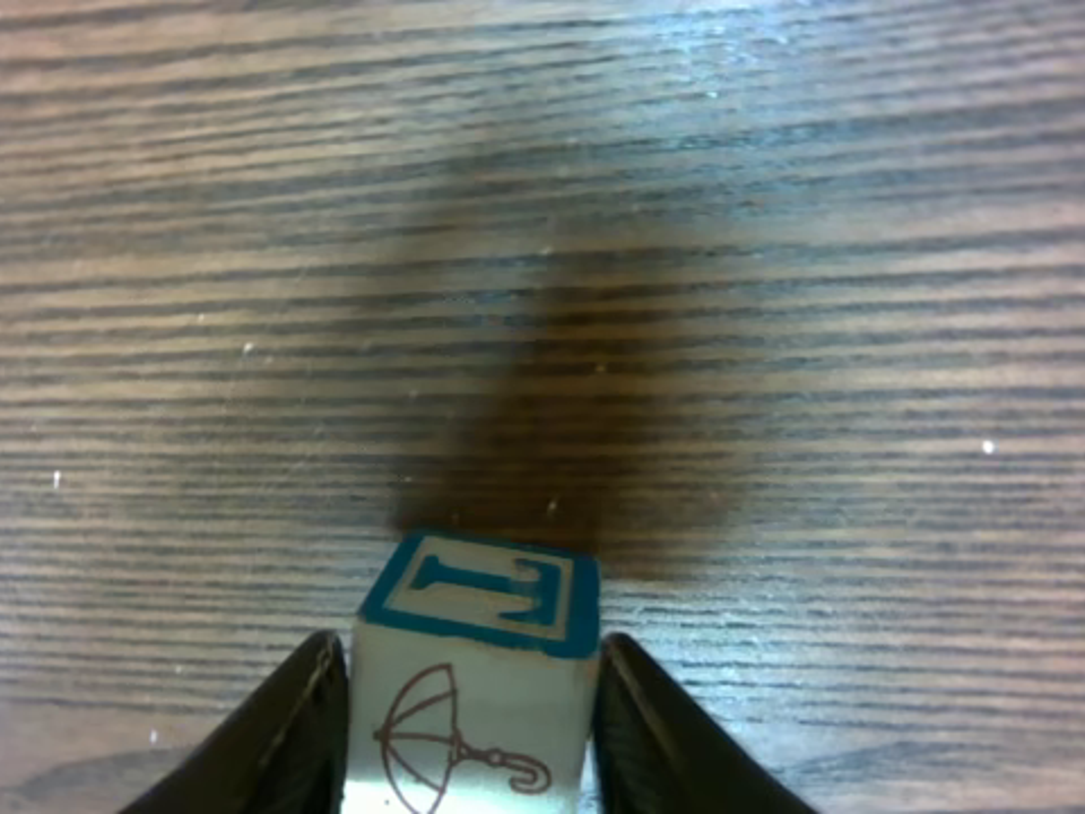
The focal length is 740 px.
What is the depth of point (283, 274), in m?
0.110
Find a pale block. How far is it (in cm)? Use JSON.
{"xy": [478, 629], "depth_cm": 8.4}
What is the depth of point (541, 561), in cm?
10.5
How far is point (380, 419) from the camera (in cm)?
11.2
